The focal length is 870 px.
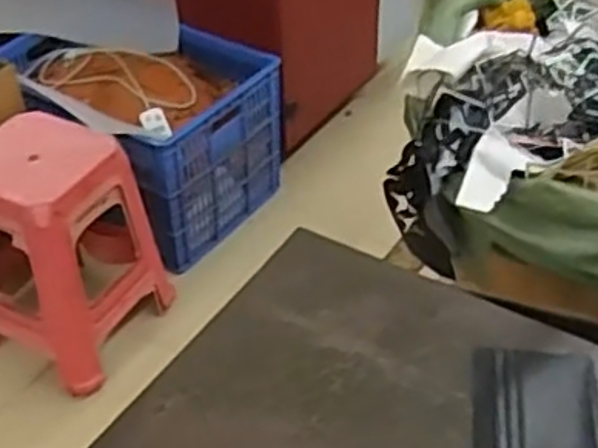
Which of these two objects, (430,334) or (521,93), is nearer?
(430,334)

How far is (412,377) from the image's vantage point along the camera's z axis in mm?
615

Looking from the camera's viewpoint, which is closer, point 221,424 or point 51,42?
point 221,424

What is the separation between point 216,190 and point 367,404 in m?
1.566

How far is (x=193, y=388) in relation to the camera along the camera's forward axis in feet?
1.973

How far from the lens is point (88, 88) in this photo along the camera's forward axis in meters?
2.095

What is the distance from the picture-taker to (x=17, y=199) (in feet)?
5.314

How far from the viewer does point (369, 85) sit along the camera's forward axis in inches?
102.09

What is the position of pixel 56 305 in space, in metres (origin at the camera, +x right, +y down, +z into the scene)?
(-0.487, 0.164, 1.728)

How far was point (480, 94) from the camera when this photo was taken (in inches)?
48.63

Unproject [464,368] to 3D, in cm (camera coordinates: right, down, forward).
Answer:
(11.8, 10.3, 61.4)

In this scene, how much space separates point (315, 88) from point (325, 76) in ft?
0.189

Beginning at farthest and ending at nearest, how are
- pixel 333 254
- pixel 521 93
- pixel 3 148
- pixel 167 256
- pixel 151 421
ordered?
1. pixel 167 256
2. pixel 3 148
3. pixel 521 93
4. pixel 333 254
5. pixel 151 421

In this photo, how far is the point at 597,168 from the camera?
110.2 cm

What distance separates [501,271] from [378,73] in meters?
1.398

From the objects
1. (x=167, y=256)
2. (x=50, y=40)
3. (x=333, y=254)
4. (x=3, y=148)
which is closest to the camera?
(x=333, y=254)

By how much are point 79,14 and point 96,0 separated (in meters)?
0.063

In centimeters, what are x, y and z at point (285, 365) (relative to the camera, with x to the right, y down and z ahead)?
(-0.9, 10.2, 62.2)

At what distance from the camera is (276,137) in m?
2.235

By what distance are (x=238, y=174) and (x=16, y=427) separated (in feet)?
2.614

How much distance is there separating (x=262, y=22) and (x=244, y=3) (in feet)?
0.201

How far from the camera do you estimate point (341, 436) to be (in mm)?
574
